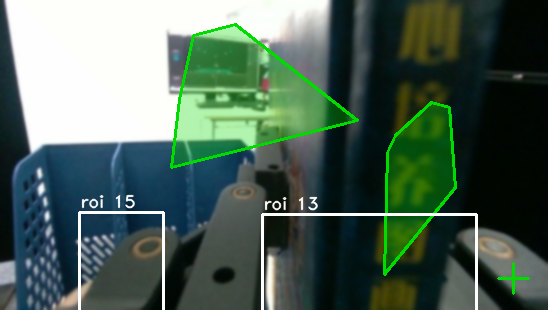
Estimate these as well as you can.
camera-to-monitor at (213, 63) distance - 5.9 feet.
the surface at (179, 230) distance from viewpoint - 1.4 feet.
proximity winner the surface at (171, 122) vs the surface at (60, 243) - The surface at (60, 243).
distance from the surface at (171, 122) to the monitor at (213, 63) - 1.6 feet.
